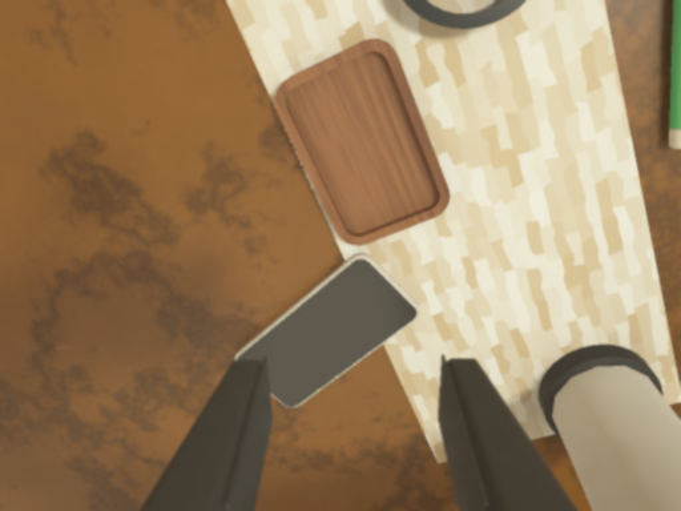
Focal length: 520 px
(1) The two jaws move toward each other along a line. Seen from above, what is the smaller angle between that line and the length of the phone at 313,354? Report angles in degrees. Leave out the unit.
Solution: 42
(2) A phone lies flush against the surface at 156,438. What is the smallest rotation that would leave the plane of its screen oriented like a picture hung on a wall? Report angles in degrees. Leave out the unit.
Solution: 90
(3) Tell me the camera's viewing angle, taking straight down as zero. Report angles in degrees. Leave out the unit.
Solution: 25
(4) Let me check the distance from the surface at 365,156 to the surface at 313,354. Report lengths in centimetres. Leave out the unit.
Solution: 16.5
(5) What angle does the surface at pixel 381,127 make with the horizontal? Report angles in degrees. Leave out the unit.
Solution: 0
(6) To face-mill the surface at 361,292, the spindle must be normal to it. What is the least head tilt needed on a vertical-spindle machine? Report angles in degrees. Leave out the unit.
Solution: 0
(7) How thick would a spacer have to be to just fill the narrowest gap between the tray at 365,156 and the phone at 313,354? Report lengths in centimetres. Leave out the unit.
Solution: 0.9
